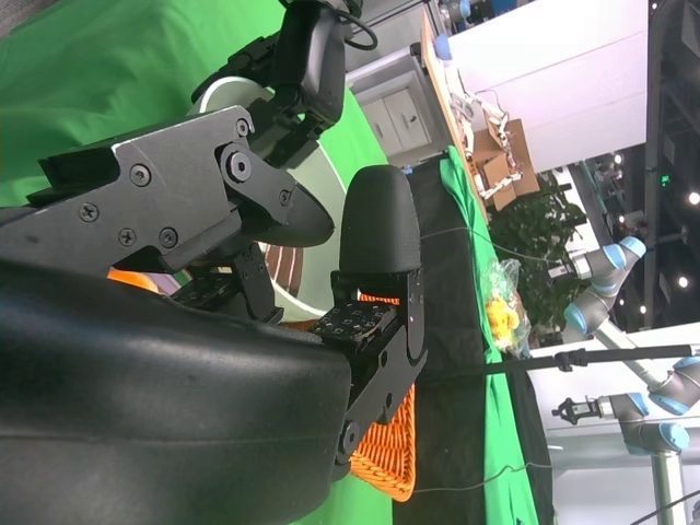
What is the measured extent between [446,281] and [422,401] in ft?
1.07

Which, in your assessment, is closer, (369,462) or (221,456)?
(221,456)

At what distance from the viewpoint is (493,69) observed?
7.274 ft

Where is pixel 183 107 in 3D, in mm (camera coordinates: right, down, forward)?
(-155, -140, 385)

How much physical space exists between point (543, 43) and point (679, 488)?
197.6cm

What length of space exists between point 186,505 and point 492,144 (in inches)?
95.28

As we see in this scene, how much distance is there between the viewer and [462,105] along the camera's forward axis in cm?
214.4

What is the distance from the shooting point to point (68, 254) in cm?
7.6

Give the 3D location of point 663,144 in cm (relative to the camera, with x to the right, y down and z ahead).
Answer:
(321.6, -121.2, 437.6)

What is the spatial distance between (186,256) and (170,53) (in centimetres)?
36.8

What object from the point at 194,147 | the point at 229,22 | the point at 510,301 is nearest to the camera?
the point at 194,147

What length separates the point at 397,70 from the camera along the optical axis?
6.752 feet

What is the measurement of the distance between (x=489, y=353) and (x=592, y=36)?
1918mm

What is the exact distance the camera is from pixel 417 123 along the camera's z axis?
87.39 inches

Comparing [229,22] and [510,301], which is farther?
[510,301]

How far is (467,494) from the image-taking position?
2.674 ft

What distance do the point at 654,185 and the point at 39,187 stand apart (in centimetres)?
561.7

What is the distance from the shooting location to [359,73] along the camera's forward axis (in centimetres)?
204.1

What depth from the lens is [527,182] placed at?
2412mm

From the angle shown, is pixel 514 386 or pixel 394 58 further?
pixel 394 58

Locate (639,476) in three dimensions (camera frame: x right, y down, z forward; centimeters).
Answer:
(101.6, 76.5, 149.9)

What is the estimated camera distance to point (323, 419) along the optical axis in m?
0.10

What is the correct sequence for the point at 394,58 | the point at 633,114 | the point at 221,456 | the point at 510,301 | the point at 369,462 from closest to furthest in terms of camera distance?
the point at 221,456
the point at 369,462
the point at 510,301
the point at 394,58
the point at 633,114
